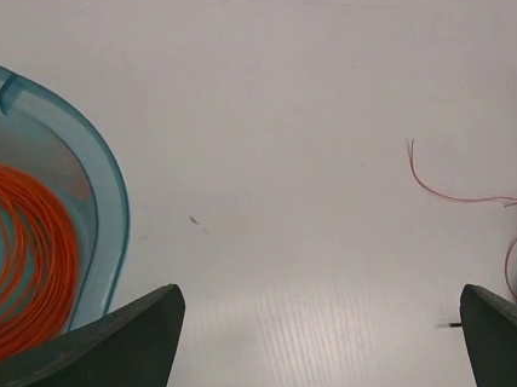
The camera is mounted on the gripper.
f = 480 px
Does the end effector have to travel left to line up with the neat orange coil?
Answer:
Yes.
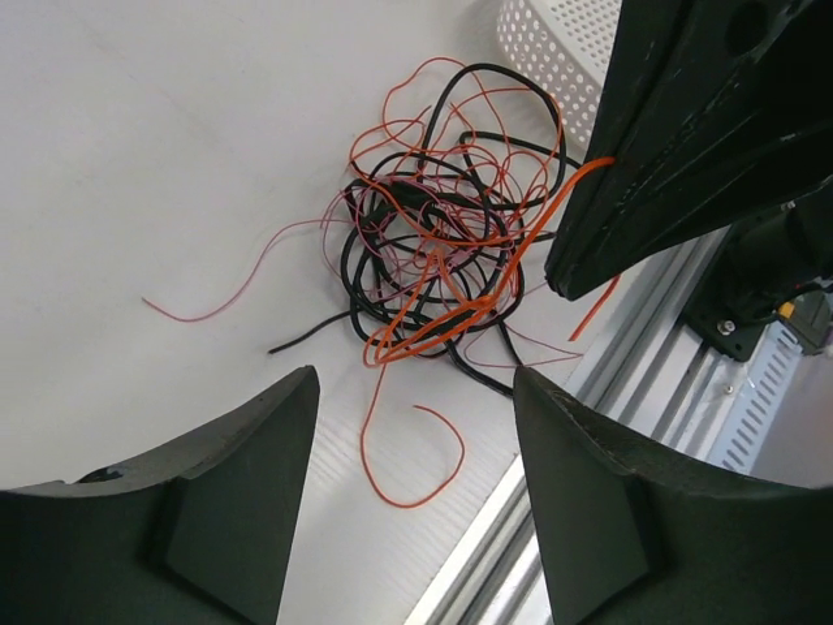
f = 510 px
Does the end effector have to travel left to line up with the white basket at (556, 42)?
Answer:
No.
